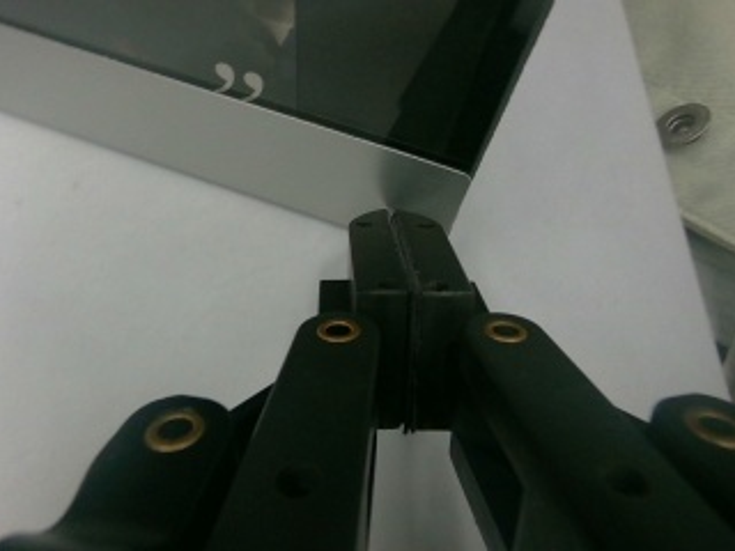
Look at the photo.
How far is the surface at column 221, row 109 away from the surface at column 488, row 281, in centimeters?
It's about 7 centimeters.
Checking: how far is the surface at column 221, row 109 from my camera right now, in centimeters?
About 9 centimeters from the camera.
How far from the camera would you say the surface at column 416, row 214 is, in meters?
0.10 meters, roughly.
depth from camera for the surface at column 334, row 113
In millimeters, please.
Maybe 85 millimeters.
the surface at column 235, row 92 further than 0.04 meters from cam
yes
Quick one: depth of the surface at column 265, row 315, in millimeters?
I'd say 110 millimeters.
